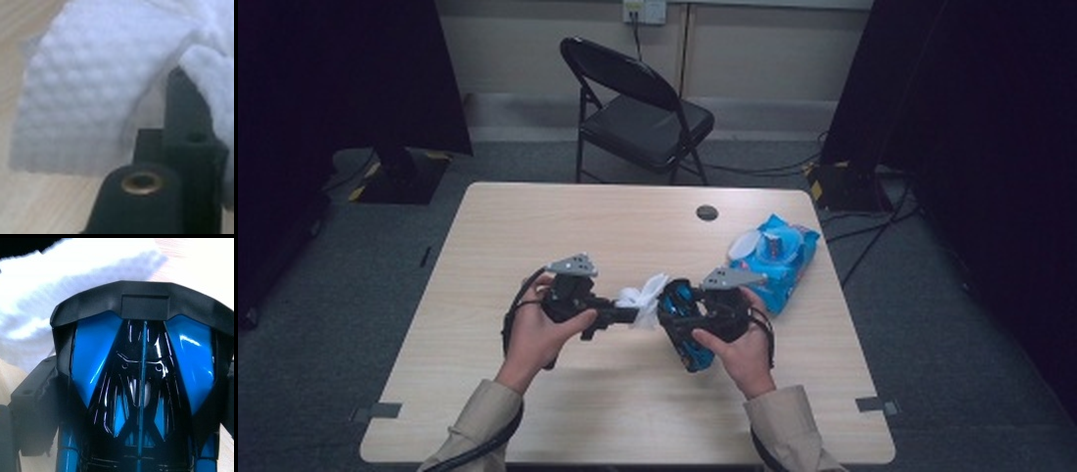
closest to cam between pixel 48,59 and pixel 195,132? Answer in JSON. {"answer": "pixel 195,132"}
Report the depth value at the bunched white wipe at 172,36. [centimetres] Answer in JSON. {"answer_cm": 9.7}
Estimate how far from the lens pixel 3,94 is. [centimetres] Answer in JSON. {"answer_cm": 24.8}
